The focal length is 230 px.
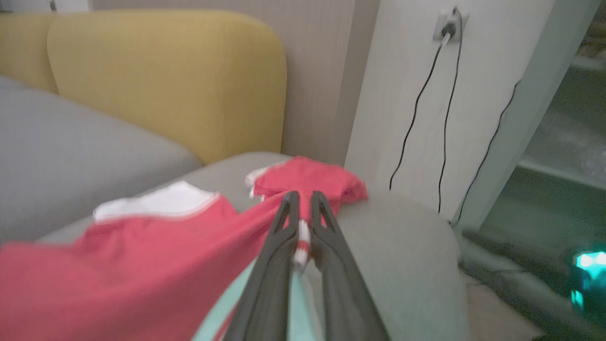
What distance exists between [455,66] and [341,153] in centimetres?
45.2

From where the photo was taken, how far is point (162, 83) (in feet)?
2.002

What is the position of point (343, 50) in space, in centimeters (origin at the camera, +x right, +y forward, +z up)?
(11.3, 64.8, 36.7)

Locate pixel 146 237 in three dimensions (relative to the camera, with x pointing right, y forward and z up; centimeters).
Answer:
(-19.0, 27.4, -6.9)

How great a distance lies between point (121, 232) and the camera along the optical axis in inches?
10.95

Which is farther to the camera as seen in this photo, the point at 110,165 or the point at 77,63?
the point at 77,63

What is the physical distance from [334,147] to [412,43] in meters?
0.408

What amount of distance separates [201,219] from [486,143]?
0.868 m

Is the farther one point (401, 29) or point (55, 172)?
point (401, 29)

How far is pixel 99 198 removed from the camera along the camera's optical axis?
0.428 m

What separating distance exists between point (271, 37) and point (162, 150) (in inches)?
17.22

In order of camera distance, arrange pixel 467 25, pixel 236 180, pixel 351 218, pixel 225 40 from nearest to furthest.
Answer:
1. pixel 351 218
2. pixel 236 180
3. pixel 225 40
4. pixel 467 25

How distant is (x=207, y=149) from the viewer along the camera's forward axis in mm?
634

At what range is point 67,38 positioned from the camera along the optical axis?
2.531 feet

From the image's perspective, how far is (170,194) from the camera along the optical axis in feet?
1.199

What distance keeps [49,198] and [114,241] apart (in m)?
0.246

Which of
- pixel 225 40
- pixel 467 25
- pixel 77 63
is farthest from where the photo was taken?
pixel 77 63

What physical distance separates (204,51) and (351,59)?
0.407 metres

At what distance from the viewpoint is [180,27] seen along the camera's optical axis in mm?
572

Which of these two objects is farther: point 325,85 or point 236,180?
point 325,85

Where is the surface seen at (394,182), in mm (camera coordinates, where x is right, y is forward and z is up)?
(364, 917, -9)

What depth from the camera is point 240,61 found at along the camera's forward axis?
59.1 cm

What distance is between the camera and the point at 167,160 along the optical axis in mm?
585
